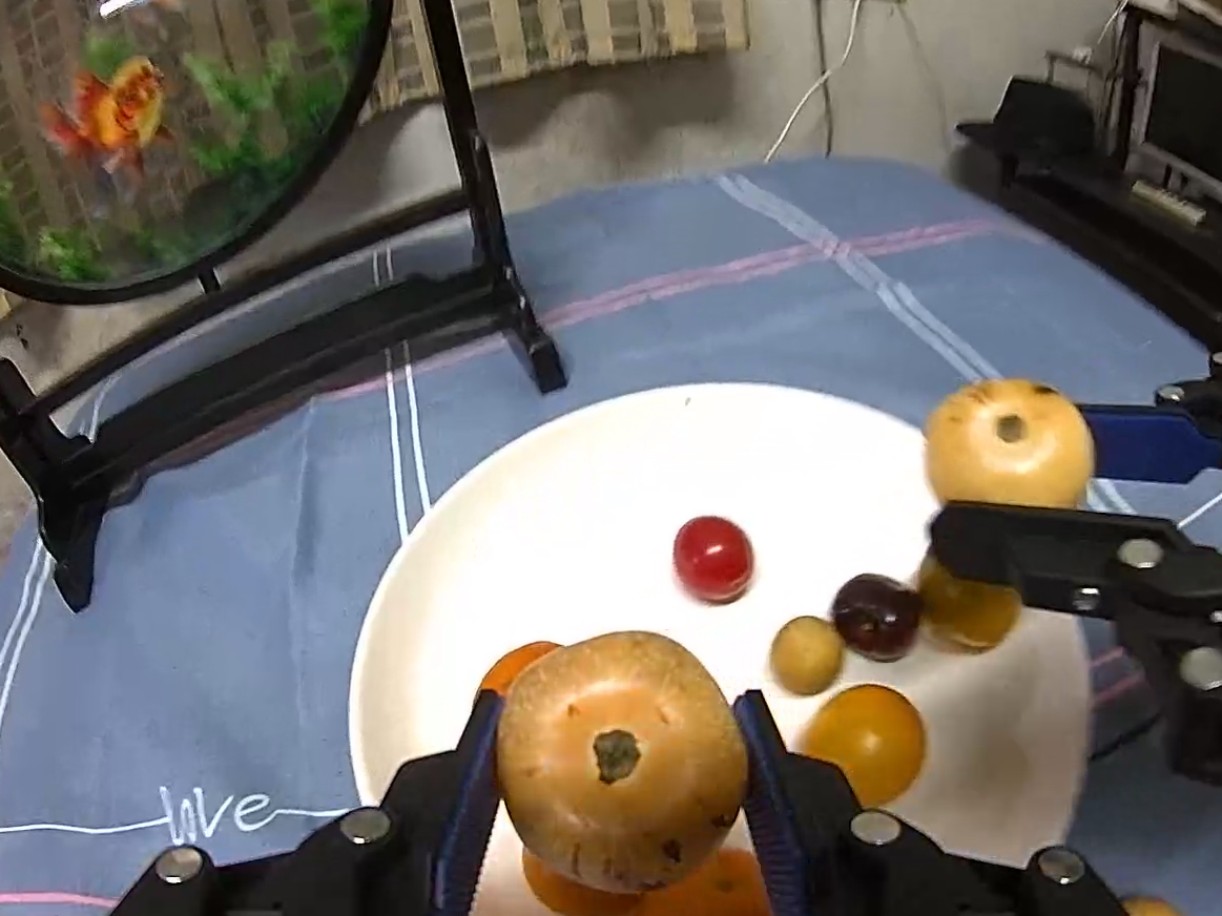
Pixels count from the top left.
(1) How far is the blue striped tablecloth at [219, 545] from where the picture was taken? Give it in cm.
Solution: 30.8 cm or so.
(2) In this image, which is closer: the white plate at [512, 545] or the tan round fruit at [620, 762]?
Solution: The tan round fruit is nearer.
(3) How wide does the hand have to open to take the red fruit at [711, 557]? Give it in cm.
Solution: Probably around 3.0 cm.
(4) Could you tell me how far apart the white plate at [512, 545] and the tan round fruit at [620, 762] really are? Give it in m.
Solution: It's about 0.175 m.
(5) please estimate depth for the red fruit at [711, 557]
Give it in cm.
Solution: Looks like 22.7 cm.
